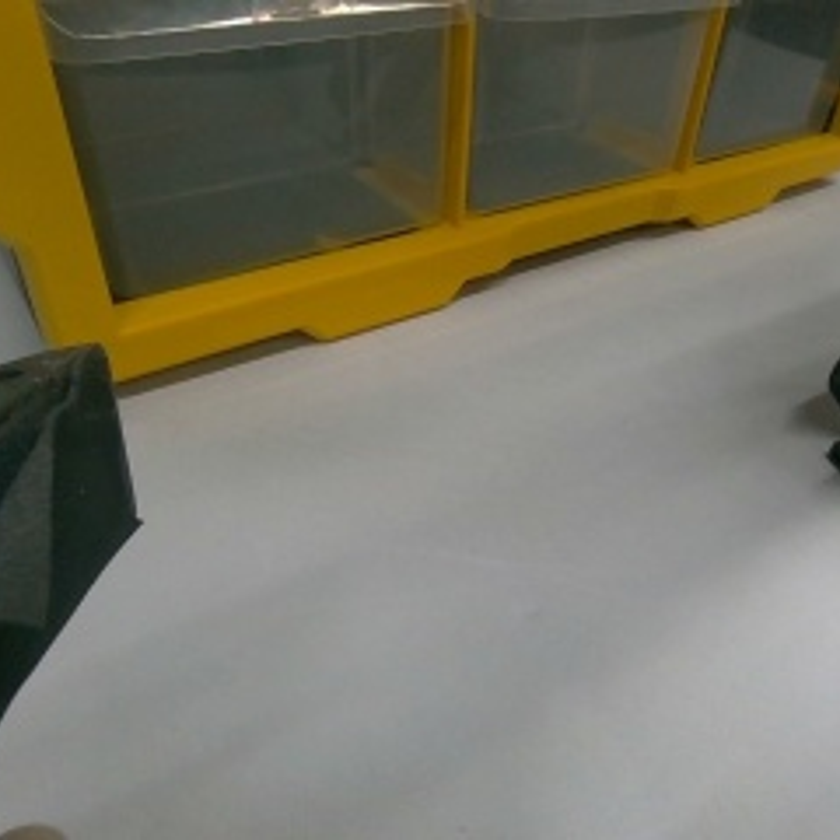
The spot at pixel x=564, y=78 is 7.2 cm above the tabletop.
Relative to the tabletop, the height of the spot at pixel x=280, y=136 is 6.7 cm.
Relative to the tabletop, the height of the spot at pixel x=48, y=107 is 8.4 cm.
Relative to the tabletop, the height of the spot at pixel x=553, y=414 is 0.0 cm.
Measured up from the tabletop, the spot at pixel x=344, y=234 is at 3.1 cm.
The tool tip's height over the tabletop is 7.8 cm.
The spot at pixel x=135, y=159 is 6.7 cm above the tabletop.
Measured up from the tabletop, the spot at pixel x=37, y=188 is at 6.6 cm.
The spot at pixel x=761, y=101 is 4.9 cm above the tabletop.
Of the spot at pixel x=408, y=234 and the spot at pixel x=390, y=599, the spot at pixel x=408, y=234 is higher.
